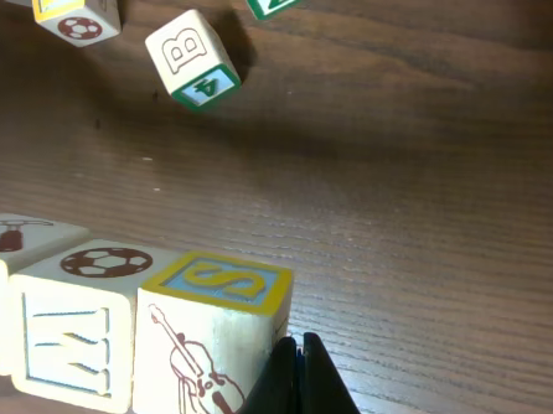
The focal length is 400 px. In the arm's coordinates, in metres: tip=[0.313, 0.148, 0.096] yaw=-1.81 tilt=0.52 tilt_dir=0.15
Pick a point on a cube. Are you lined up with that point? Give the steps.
Cube: at (194, 63)
Spot straight below the gripper: (334, 304)
Error right in the image ≈ -0.059 m
Error up in the image ≈ 0.110 m
Image right, in the arm's axes = (cos(yaw), sin(yaw)) = (cos(-1.81), sin(-1.81)) = (-0.237, -0.972)
Image up, in the arm's axes = (-sin(yaw), cos(yaw)) = (0.972, -0.237)
Move = error right × image right + error up × image up = -0.059 × (-0.237, -0.972) + 0.110 × (0.972, -0.237) = (0.121, 0.031) m
Goal = tip + move = (0.313, 0.148) + (0.121, 0.031) = (0.434, 0.179) m
Distance to move = √(0.121² + 0.031²) = 0.125 m
Lined up (within 0.02 m)? 0.125 ≥ 0.02, so no
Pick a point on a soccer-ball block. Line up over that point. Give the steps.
Soccer-ball block: at (75, 291)
Spot straight below the gripper: (334, 304)
Error right in the image ≈ -0.043 m
Error up in the image ≈ 0.019 m
Image right, in the arm's axes = (cos(yaw), sin(yaw)) = (cos(-1.81), sin(-1.81)) = (-0.237, -0.972)
Image up, in the arm's axes = (-sin(yaw), cos(yaw)) = (0.972, -0.237)
Move = error right × image right + error up × image up = -0.043 × (-0.237, -0.972) + 0.019 × (0.972, -0.237) = (0.029, 0.037) m
Goal = tip + move = (0.313, 0.148) + (0.029, 0.037) = (0.342, 0.185) m
Distance to move = √(0.029² + 0.037²) = 0.047 m
Lined up before moving (within 0.02 m)? 0.047 ≥ 0.02, so no
